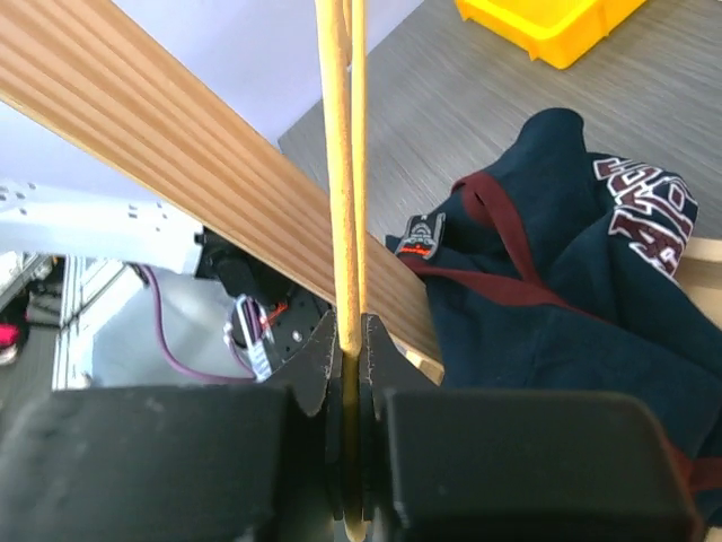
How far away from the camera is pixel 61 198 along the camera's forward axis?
0.410m

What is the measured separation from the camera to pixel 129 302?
80.4 centimetres

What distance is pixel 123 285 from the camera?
84.4cm

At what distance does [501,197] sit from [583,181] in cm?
5.8

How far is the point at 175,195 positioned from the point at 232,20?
561 mm

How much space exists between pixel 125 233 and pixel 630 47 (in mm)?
535

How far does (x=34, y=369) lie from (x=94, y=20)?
10.107 ft

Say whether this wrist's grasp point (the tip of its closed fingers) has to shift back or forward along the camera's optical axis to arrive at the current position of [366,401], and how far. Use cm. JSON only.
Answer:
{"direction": "back", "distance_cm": 6.4}

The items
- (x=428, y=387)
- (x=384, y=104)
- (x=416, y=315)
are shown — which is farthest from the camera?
(x=384, y=104)

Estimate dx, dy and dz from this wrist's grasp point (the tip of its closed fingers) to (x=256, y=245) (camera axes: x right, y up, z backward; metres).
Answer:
(-0.048, 0.030, -0.061)

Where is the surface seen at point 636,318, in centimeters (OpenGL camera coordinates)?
(14.3, -2.5, -22.8)

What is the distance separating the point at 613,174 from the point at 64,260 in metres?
1.291

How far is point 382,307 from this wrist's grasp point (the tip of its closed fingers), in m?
0.141

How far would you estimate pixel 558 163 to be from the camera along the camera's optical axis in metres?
0.302

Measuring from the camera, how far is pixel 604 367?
19.7 cm

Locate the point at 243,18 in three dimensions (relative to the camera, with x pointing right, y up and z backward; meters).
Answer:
(-0.171, 0.359, -0.624)

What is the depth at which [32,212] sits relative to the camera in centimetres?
38.9

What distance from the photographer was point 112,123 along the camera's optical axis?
0.154 metres

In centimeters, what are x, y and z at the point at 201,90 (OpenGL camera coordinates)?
(-6.4, 7.1, -17.3)

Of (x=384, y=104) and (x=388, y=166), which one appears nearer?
(x=388, y=166)

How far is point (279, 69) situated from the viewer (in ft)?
2.266

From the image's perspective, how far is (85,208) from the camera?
0.414 m

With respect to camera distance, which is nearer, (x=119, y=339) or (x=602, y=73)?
(x=602, y=73)

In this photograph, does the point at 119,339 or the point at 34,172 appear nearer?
the point at 34,172

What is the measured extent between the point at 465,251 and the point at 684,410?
16.9 centimetres

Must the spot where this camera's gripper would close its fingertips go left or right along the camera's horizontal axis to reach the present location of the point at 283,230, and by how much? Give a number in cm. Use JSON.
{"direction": "left", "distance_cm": 3.6}

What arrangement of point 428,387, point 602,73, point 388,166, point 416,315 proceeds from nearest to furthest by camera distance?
point 428,387 < point 416,315 < point 602,73 < point 388,166
